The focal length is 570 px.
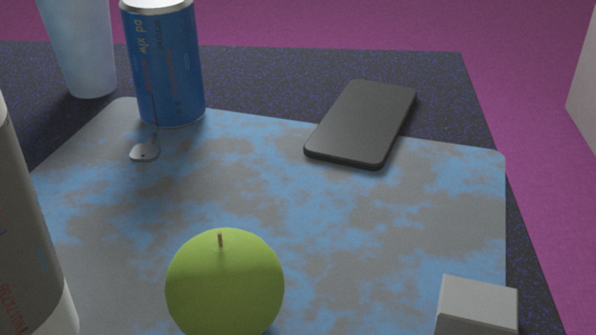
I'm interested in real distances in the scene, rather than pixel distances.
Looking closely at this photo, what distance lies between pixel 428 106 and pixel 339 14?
2.193m

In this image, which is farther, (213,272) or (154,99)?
(154,99)

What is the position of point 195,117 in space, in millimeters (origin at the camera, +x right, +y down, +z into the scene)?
(-100, -49, 563)

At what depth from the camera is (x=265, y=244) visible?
1.130ft

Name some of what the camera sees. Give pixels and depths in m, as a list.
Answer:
- can [164, 61]: 0.515 m
- block [475, 308]: 0.346 m
- key [146, 150]: 0.523 m
- phone [362, 125]: 0.549 m

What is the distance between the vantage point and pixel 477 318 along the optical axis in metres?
0.340

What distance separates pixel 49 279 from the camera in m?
0.316

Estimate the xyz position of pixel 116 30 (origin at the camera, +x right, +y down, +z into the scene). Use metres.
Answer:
(-0.805, -0.610, 2.543)

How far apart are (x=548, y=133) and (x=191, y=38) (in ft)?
5.142

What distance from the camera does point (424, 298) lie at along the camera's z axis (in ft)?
1.253

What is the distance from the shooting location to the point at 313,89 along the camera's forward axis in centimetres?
62.9

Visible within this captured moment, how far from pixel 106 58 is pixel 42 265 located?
1.126ft

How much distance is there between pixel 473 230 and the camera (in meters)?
0.436

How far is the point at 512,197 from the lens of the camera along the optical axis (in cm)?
47.1

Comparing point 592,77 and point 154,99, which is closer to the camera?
point 154,99

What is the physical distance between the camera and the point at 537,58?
2272 millimetres

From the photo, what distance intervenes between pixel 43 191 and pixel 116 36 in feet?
7.118

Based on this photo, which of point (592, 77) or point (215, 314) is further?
point (592, 77)
